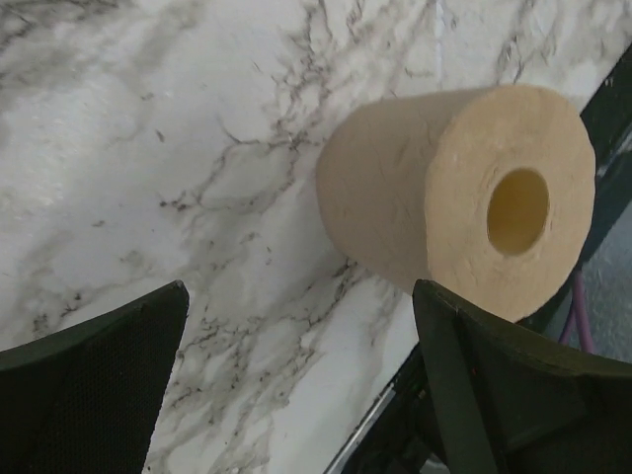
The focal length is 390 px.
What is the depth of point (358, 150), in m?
0.201
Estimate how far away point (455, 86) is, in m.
0.272
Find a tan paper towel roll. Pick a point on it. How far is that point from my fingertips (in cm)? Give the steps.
Where the fingertips would meet: pixel (300, 290), depth ≈ 14.9 cm
Tan paper towel roll: pixel (461, 190), depth ≈ 15.6 cm
Ahead = object depth − fingertip depth = 15.6 − 14.9 = 0.7 cm
Right of the fingertips ≈ 6.4 cm
Down from the fingertips ≈ -3.9 cm
Total distance = √(ahead² + right² + down²) = √(0.7² + 6.4² + (-3.9)²) = 7.5 cm
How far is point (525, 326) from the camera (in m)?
0.362
